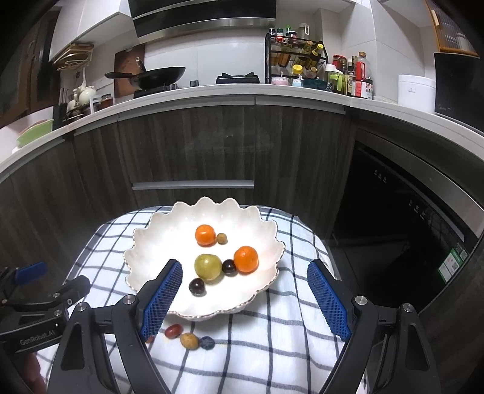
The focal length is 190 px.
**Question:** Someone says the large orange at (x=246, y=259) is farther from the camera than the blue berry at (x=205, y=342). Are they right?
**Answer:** yes

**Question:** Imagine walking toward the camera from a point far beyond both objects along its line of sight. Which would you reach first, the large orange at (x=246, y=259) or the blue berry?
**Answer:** the large orange

